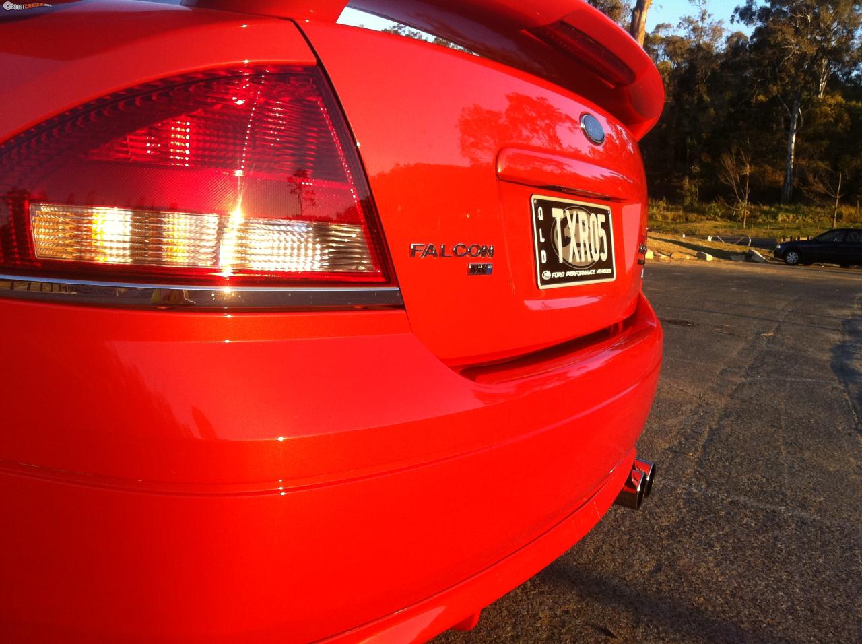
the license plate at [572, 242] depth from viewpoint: 152 cm
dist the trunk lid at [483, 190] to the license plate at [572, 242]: 16 cm
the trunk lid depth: 147 cm
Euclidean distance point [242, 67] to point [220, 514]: 62 cm
